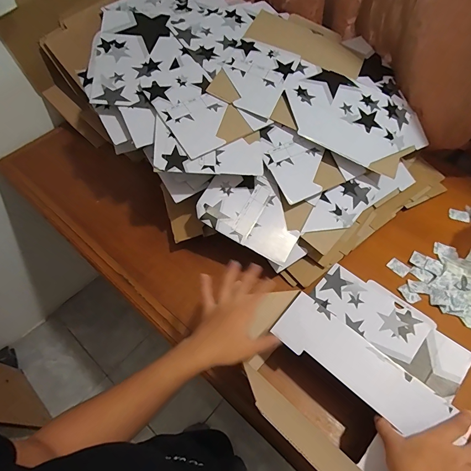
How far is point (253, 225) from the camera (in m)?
0.625
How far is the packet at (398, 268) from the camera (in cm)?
66.1
